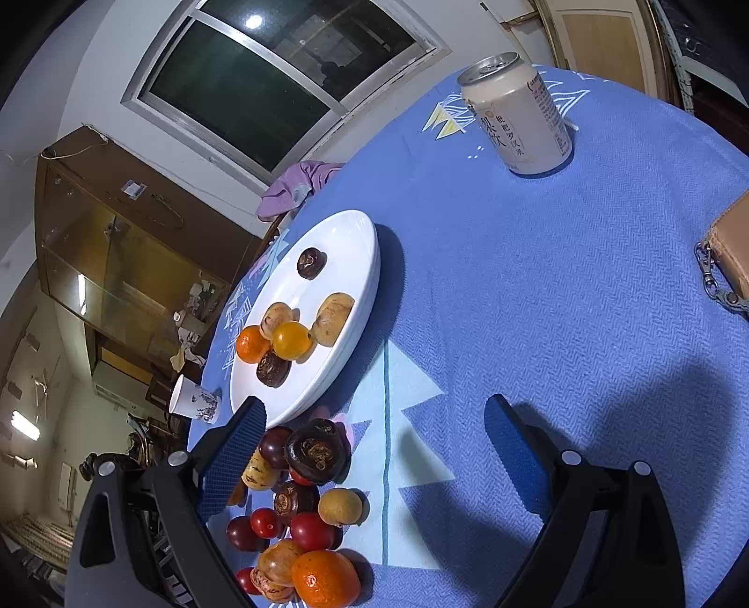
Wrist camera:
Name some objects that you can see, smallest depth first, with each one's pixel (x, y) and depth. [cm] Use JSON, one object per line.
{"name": "beverage can", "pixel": [510, 100], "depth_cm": 13.0}
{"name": "red cherry tomato", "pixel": [308, 530], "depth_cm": 14.7}
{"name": "light brown round fruit", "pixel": [337, 506], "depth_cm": 14.7}
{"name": "dark brown mushroom", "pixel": [317, 451], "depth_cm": 17.7}
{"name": "dark brown mushroom", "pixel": [291, 498], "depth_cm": 17.9}
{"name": "red cherry tomato", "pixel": [265, 522], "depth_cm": 18.5}
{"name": "light brown round fruit", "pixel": [258, 474], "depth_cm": 20.7}
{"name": "light brown round fruit", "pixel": [332, 315], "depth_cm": 21.0}
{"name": "dark brown mushroom", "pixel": [272, 370], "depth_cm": 27.5}
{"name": "light brown round fruit", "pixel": [278, 313], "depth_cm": 30.7}
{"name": "white oval plate", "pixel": [348, 239], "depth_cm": 30.9}
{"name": "dark brown mushroom", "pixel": [311, 261], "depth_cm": 33.5}
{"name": "white paper cup", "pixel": [189, 399], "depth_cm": 38.6}
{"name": "purple cloth", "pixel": [290, 189], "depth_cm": 103.0}

